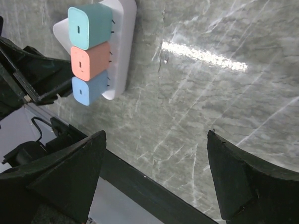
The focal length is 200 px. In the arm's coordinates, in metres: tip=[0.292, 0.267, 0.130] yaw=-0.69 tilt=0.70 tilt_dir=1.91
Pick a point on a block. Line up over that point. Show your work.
Block: pixel (95, 26)
Going straight down, the gripper lands at: (217, 86)
Gap right in the picture ~ -0.117 m
Gap up in the picture ~ 0.065 m
Picture right, in the arm's axes = (cos(yaw), sin(yaw)) = (cos(-0.69), sin(-0.69)) = (0.771, -0.637)
Picture up, in the arm's axes = (-sin(yaw), cos(yaw)) = (0.637, 0.771)
Move = gap right * picture right + gap up * picture up = -0.117 * (0.771, -0.637) + 0.065 * (0.637, 0.771) = (-0.049, 0.125) m
Goal = tip + move = (0.292, 0.267) + (-0.049, 0.125) = (0.243, 0.392) m
Length of the move = sqrt((-0.049)**2 + 0.125**2) = 0.134 m
Lined up before moving (within 0.02 m)? 0.134 >= 0.02, so no
